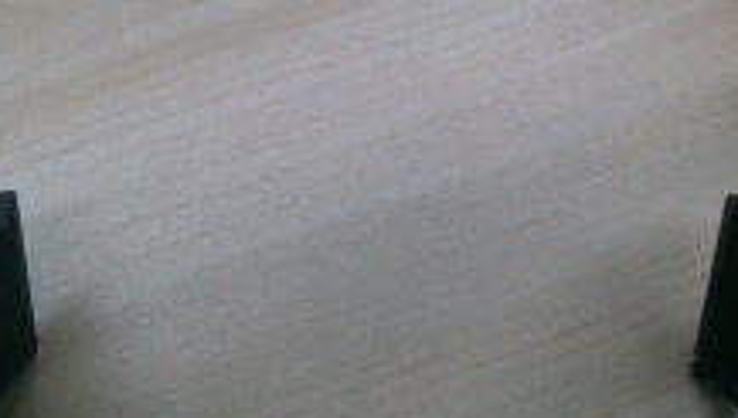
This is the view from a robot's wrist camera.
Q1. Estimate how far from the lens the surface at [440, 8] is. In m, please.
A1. About 0.125 m.

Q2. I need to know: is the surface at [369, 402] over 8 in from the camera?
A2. No.

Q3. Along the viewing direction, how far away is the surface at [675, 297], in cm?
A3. About 10.6 cm.

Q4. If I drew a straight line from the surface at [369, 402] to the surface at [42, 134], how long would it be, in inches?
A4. About 2.5 in.

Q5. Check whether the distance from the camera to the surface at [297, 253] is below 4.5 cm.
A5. No.

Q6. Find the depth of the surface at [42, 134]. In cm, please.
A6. About 10.9 cm.

